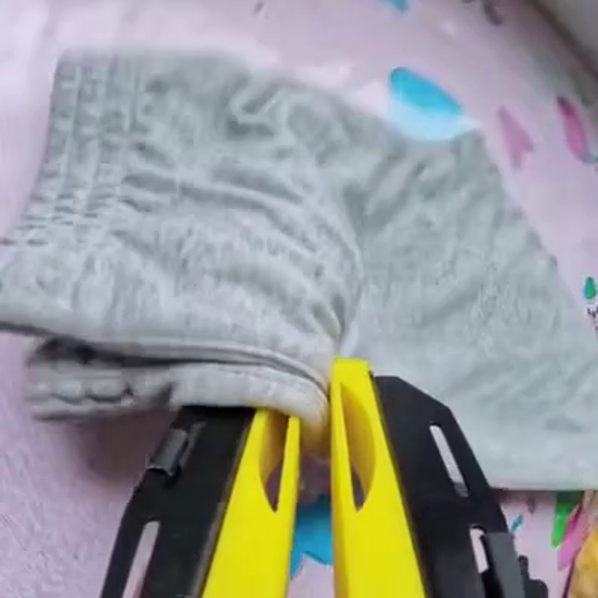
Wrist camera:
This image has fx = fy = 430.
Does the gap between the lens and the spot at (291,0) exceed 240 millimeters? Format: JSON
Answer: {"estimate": true}
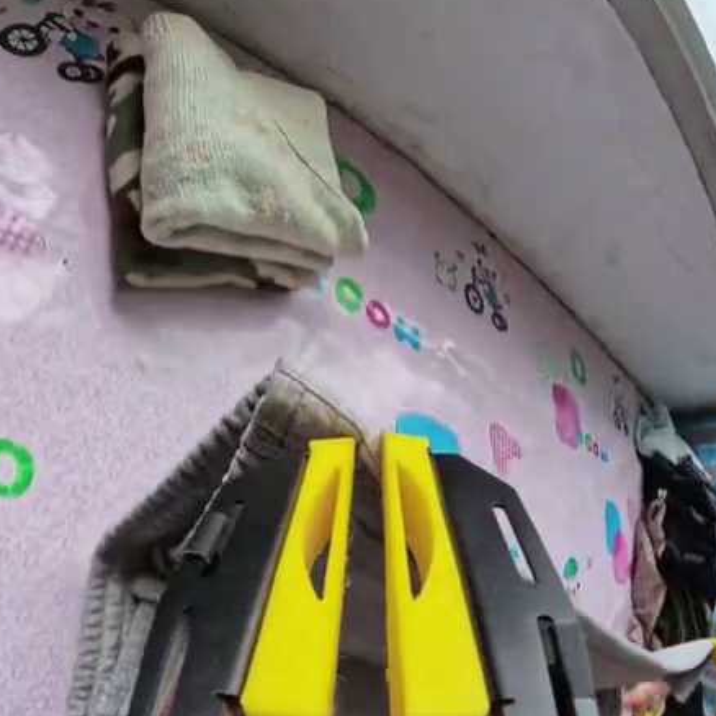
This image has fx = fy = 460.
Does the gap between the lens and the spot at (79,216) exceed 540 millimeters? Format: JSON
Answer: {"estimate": false}
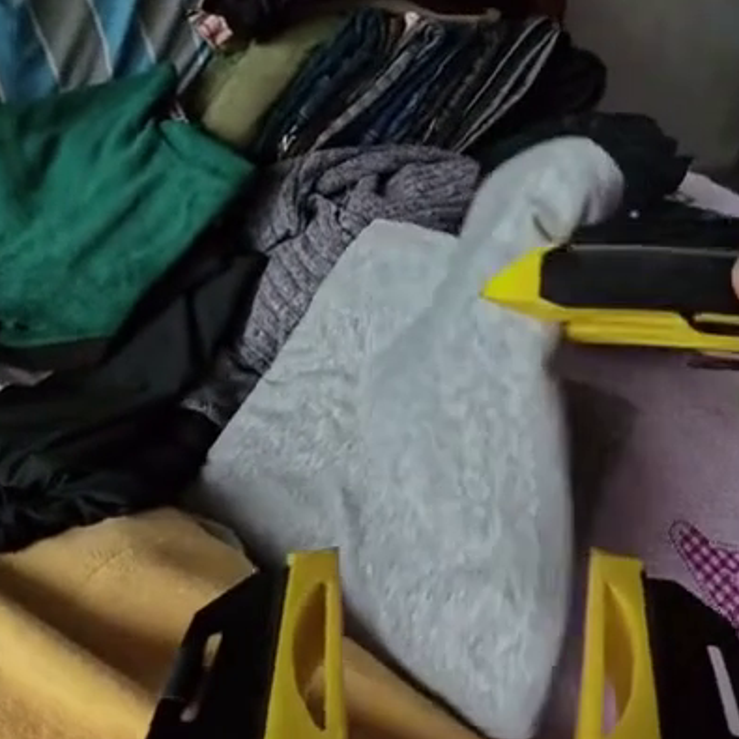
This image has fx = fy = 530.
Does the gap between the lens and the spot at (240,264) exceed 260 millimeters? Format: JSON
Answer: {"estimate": true}
